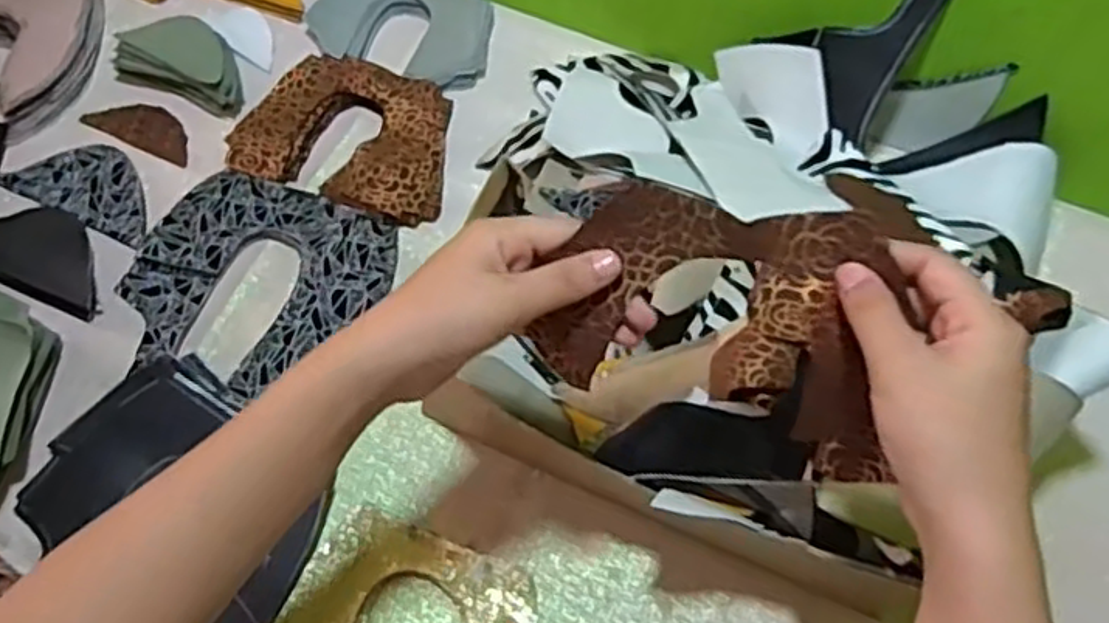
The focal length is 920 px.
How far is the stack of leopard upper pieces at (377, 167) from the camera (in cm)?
76.3
